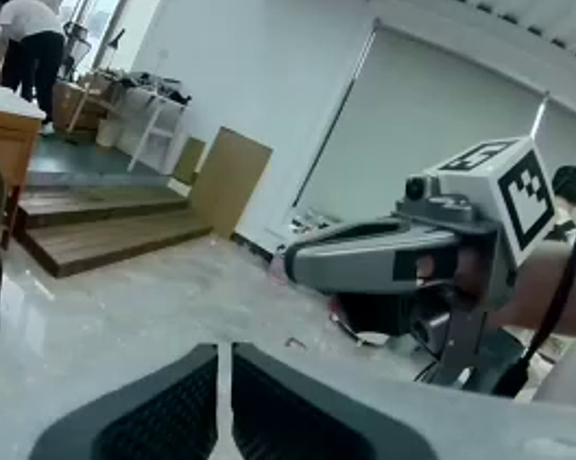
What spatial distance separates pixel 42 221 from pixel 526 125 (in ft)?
12.97

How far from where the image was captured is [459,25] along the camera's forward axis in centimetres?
260.1

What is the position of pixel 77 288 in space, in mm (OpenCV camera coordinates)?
(-1071, 333, 1491)

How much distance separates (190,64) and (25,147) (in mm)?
2449

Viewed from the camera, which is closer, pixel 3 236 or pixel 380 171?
pixel 3 236

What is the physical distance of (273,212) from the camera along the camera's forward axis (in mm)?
3242

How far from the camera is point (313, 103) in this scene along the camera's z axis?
3.02 metres

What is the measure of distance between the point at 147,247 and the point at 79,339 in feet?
3.35

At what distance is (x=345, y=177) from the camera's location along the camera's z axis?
3.17m

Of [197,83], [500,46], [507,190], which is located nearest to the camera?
[507,190]

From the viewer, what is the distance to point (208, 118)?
3221 mm

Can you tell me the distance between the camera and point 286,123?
3.09 m

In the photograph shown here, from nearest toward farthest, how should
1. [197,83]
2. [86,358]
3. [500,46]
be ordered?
[86,358] < [500,46] < [197,83]

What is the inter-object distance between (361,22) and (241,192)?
2.05 metres

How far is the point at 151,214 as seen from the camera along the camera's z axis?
2634mm

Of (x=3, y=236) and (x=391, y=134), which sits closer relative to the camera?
(x=3, y=236)

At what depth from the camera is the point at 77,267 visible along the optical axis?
156.4 centimetres

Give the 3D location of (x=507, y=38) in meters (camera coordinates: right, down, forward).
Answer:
(2.049, -1.645, 2.476)

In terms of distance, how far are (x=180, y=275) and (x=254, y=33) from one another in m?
2.52

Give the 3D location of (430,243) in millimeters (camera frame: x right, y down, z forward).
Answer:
(87, 9, 199)

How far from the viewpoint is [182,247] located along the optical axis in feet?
8.57

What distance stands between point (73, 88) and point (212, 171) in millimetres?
1768

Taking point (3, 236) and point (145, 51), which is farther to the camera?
point (145, 51)
